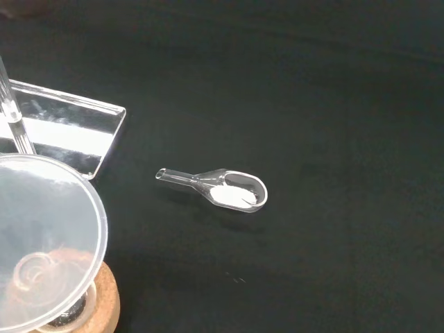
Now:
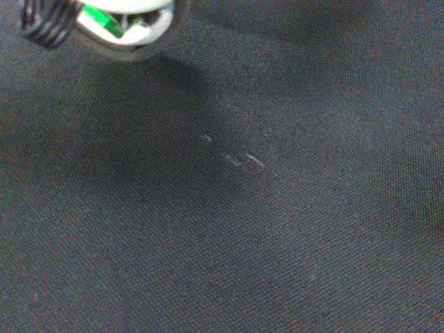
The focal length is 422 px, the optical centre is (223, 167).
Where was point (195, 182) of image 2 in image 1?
[228, 286]
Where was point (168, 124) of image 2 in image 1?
[217, 265]
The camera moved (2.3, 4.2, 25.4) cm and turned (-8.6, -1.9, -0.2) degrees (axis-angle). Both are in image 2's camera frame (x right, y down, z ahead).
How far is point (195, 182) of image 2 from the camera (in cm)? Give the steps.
Same point in image 1: (228, 286)
Lens distortion: small
Without the rotation = (228, 286) rotated by (8.6, 1.9, 0.2) degrees = (241, 220)
Disparity in x = 241 - 195 = 46 px
Pixels from centre = 241 - 223 = 18 px
Depth = (focal length × move right - pixels from centre × move ahead) / disparity = (422 × 2.3 - 18 × 25.4) / 46 = (970.6 - 457.2) / 46 = 513.4 / 46 = 11.2 cm
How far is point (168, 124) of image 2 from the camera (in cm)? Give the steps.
Same point in image 1: (217, 265)
Lens distortion: small
Without the rotation = (217, 265) rotated by (8.6, 1.9, 0.2) degrees = (231, 200)
Disparity in y = 200 - 124 = 76 px
Pixels from centre = 200 - 167 = 33 px
Depth = (focal length × move down - pixels from centre × move ahead) / disparity = (422 × 4.2 - 33 × 25.4) / 76 = (1772.4 - 838.2) / 76 = 934.2 / 76 = 12.3 cm
